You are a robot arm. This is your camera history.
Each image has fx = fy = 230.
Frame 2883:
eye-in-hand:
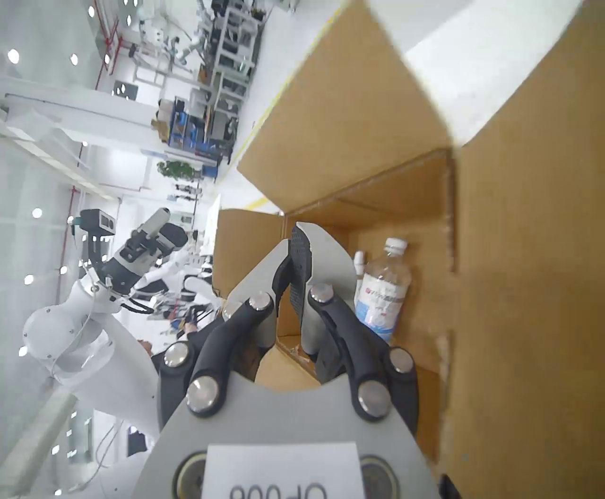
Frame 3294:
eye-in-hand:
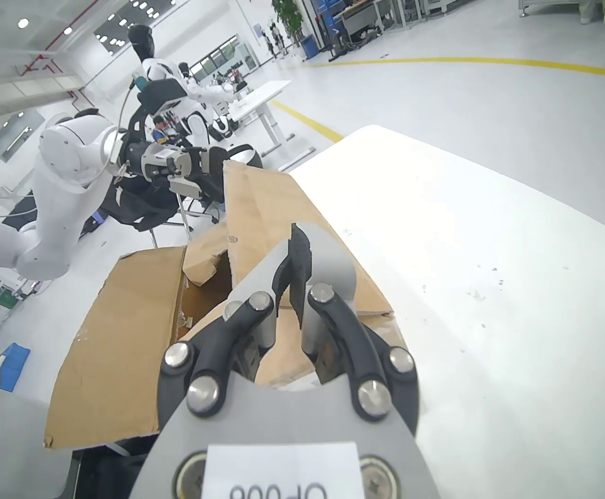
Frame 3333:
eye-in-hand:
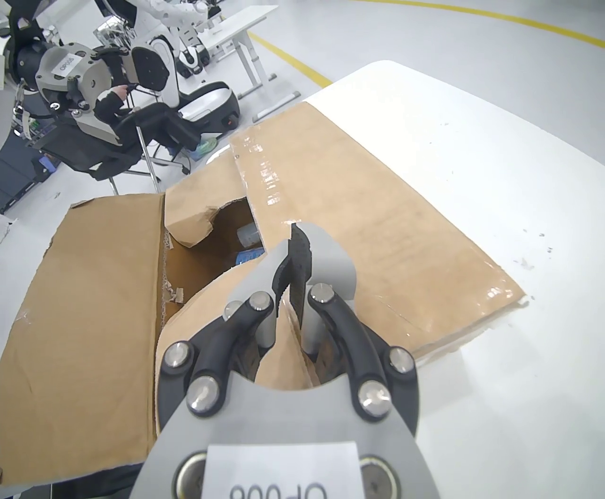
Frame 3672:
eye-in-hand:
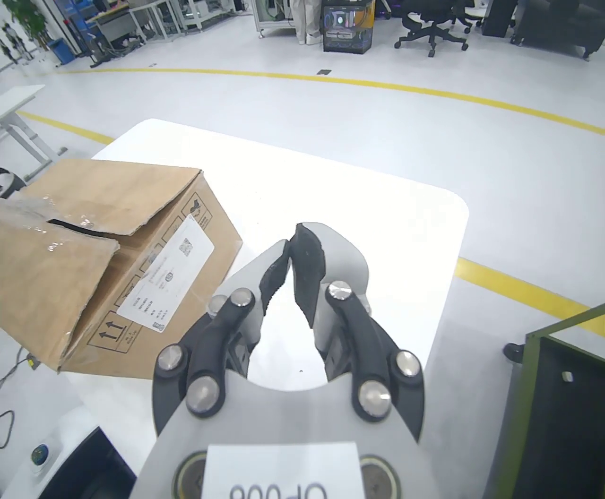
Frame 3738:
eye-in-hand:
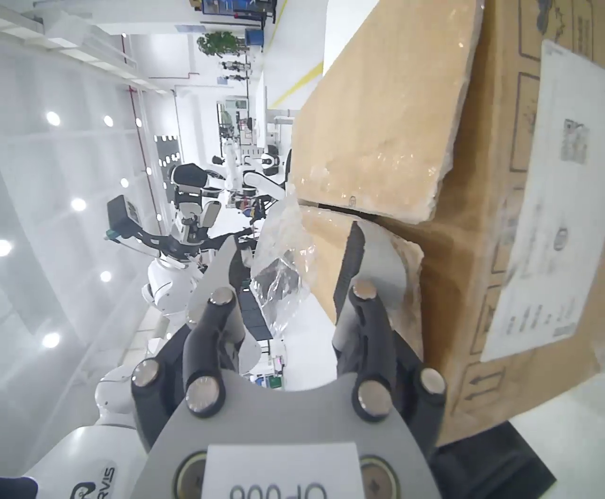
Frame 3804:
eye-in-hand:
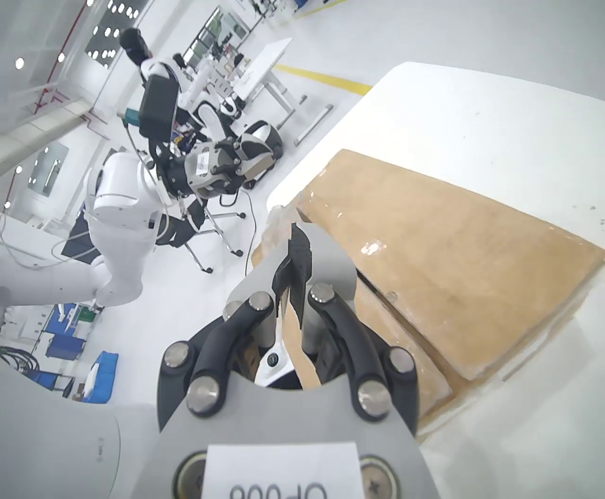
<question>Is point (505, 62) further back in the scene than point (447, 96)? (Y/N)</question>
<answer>Y</answer>
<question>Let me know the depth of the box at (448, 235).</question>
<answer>18.2 cm</answer>
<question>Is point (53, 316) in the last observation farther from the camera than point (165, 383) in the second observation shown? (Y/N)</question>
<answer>Y</answer>
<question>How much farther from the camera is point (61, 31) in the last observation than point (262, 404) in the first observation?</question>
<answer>386.9 cm</answer>
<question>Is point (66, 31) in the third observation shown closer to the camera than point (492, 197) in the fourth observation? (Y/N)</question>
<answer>N</answer>
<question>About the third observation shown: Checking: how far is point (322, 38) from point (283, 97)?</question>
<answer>120.6 cm</answer>
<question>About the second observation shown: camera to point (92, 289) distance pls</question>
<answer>262.3 cm</answer>
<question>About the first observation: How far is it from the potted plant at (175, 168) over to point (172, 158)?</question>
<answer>30.8 cm</answer>
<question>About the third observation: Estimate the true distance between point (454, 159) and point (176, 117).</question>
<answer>201.9 cm</answer>
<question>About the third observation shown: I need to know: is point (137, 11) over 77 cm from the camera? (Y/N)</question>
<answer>Y</answer>
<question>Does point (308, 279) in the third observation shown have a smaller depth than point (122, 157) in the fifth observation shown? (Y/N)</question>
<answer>Y</answer>
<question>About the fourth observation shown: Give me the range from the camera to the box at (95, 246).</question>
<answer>23.1 cm</answer>
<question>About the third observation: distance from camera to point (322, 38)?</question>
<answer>248.1 cm</answer>
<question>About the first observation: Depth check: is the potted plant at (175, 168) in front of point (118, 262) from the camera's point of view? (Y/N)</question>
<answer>N</answer>
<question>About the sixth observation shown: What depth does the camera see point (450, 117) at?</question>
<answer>41.9 cm</answer>
